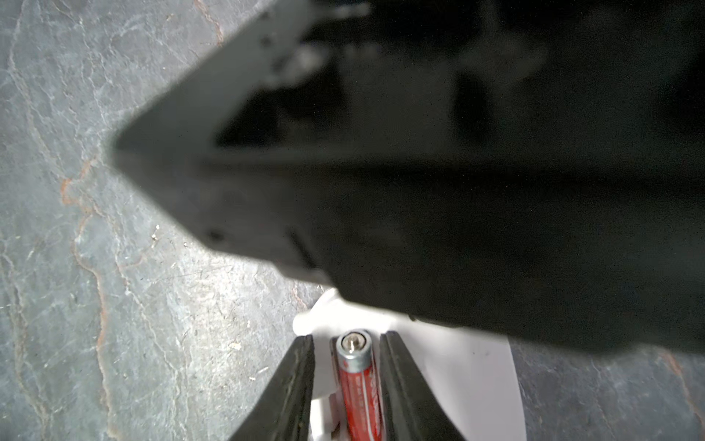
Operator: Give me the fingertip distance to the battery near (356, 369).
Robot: roughly 0.6 centimeters
